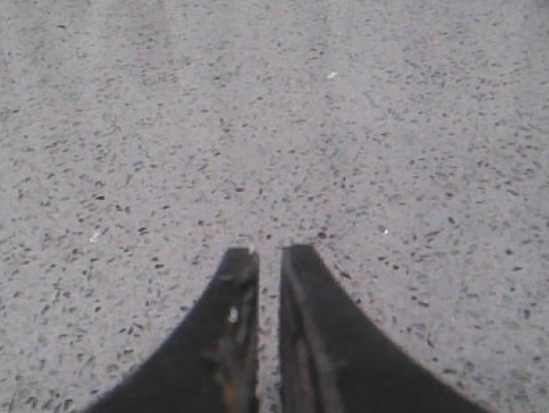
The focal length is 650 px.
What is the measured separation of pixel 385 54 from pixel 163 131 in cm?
10.2

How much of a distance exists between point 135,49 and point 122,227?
0.12 m

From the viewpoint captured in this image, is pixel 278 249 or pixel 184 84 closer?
pixel 278 249

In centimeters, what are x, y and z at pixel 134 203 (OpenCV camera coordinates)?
(-4.5, -0.1, 21.0)

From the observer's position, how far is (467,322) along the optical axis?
0.548 ft

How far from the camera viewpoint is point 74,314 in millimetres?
177

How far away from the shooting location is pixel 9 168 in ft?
0.75

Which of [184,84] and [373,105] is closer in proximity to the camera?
[373,105]

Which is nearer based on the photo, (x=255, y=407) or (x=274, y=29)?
(x=255, y=407)

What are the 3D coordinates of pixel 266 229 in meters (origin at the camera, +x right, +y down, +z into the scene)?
(-0.002, 0.007, 0.197)

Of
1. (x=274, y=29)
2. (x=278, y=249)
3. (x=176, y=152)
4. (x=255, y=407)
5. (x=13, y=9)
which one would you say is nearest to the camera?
(x=255, y=407)

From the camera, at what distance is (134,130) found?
0.796ft

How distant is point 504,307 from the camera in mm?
170

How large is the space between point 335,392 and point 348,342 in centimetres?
1.2

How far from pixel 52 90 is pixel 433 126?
156 millimetres

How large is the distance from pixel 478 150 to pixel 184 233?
101 millimetres

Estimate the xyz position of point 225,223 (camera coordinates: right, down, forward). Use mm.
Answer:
(-15, 5, 200)

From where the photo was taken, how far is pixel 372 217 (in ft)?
0.65

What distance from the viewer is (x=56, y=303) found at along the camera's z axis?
0.18m

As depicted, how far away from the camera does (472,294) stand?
0.17 meters

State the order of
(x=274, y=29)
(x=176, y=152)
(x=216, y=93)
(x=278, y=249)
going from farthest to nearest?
(x=274, y=29), (x=216, y=93), (x=176, y=152), (x=278, y=249)

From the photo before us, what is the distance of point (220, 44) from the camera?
0.29 m

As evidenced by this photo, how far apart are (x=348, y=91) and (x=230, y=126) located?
0.05m
